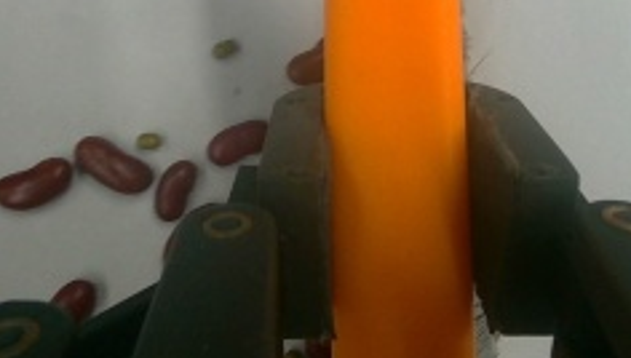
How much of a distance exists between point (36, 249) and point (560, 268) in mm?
105

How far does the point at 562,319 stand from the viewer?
2.85 inches

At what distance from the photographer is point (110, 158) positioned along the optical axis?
12.8 cm

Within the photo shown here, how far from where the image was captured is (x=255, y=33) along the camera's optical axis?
0.139 meters

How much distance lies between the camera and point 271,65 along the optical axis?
140mm

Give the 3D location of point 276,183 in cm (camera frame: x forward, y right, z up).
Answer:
(7.1, -0.5, 0.0)

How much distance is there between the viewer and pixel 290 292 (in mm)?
75

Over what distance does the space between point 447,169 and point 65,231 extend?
3.48 inches

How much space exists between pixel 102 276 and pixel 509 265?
3.59 inches

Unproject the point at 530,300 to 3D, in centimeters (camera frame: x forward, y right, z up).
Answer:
(7.4, 2.8, -1.5)

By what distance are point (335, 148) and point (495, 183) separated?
0.021 meters

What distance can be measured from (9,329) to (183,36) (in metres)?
0.088

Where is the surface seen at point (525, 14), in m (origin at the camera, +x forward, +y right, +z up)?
(0.158, 0.059, 0.046)

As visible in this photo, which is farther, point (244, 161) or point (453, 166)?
point (244, 161)

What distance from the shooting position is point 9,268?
0.411 ft

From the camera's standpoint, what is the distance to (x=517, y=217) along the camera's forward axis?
69 millimetres

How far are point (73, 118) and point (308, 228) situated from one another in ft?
0.262

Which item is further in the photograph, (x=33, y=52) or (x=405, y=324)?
(x=33, y=52)

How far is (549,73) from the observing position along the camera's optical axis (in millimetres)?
159

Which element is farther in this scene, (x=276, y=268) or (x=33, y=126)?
(x=33, y=126)

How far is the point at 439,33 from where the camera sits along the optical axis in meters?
0.076
